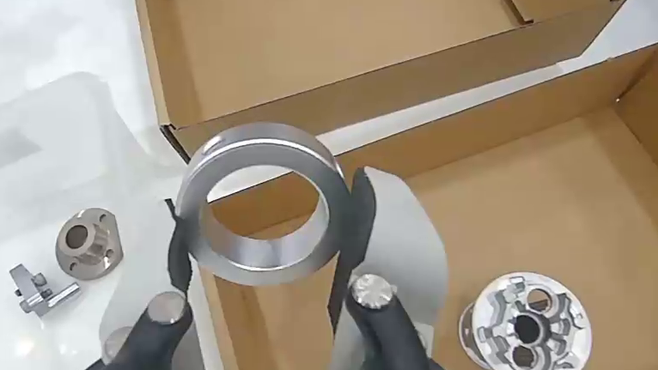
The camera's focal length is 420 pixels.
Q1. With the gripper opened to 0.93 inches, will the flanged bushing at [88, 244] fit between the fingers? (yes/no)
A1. no

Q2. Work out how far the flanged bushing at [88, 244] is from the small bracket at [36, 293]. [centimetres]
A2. Just about 4.9 centimetres.

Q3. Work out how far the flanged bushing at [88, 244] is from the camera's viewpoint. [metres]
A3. That's 0.301 metres.

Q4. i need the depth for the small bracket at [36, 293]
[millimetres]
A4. About 294 millimetres.

